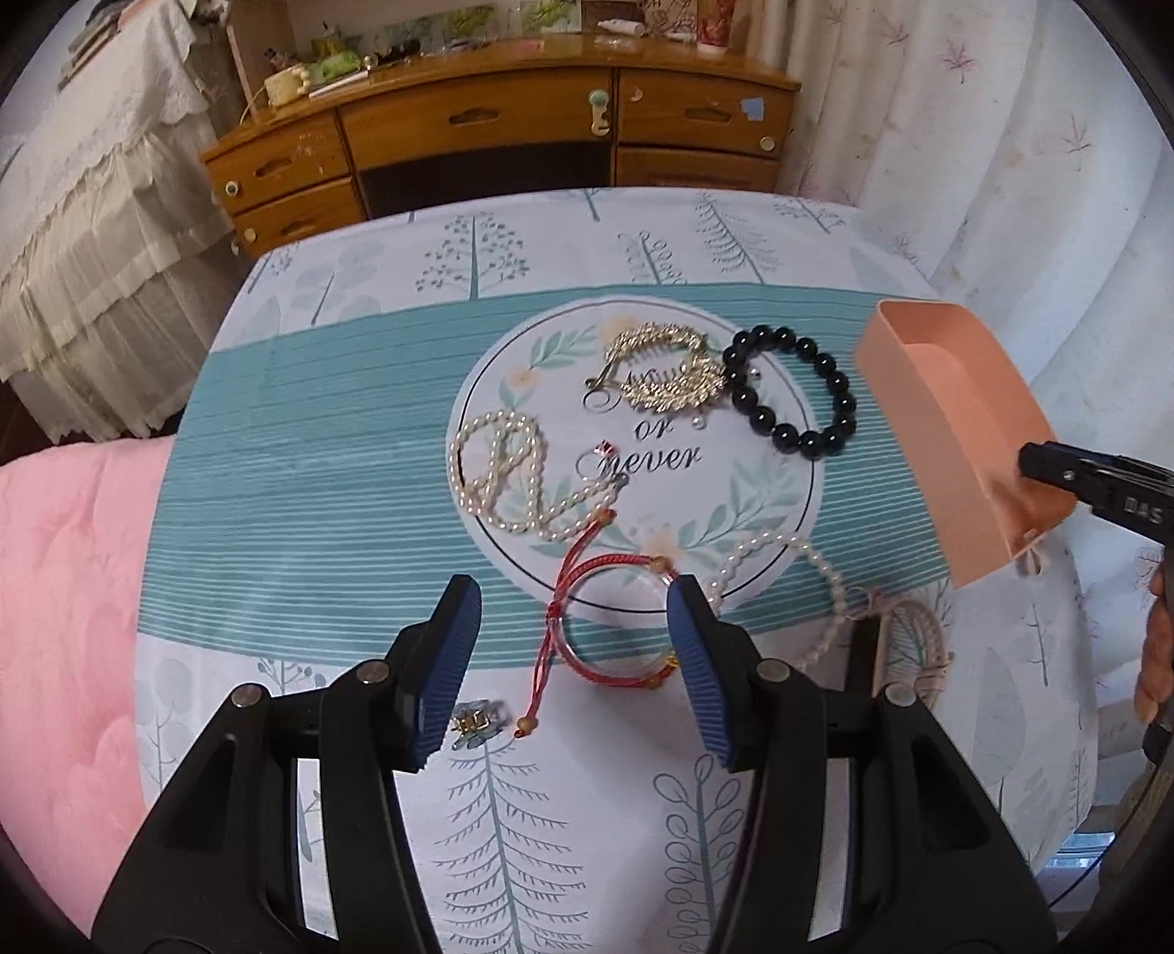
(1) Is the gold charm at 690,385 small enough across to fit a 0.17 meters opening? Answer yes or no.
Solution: yes
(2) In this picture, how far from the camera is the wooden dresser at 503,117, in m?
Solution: Somewhere near 0.622 meters.
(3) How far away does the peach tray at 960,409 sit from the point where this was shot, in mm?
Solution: 239 millimeters.
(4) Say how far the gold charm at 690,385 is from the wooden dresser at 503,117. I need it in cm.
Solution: About 71.6 centimeters, straight-line.
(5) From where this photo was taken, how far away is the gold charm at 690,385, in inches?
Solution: The gold charm at 690,385 sits about 9.2 inches away.
